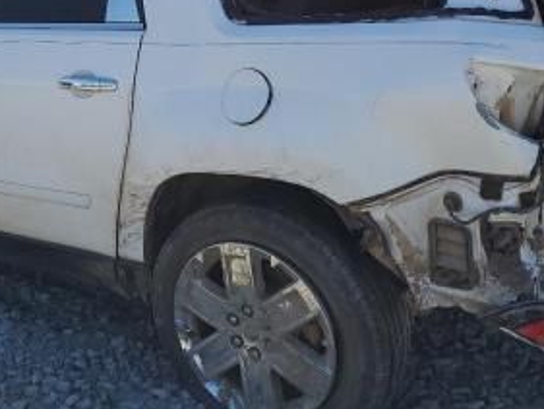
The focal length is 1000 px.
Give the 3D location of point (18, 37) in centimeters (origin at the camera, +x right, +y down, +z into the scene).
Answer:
(-91, -59, 349)

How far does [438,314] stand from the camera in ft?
13.9

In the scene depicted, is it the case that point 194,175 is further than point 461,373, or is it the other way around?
point 461,373

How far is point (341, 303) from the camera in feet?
9.97

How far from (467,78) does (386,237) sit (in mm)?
521

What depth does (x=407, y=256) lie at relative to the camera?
2.94 meters

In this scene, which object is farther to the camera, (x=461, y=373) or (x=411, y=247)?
(x=461, y=373)

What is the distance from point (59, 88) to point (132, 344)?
1.15m

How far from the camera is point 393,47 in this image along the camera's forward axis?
2.82 m

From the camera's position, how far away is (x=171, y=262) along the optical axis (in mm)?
3336

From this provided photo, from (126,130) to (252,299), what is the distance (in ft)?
2.24

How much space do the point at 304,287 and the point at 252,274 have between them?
188 mm

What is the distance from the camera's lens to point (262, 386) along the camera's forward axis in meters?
3.31

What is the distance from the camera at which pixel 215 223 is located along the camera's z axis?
10.5 ft

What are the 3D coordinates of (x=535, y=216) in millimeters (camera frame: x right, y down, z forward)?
(711, 28, 2811)

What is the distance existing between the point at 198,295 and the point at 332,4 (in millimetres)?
1068

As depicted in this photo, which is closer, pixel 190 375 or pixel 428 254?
pixel 428 254

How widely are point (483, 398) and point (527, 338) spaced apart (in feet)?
2.61

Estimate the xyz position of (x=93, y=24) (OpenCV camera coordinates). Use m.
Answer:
(-0.61, -0.62, 3.38)

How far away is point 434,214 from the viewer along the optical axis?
9.42 ft

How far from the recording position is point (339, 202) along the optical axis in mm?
2950
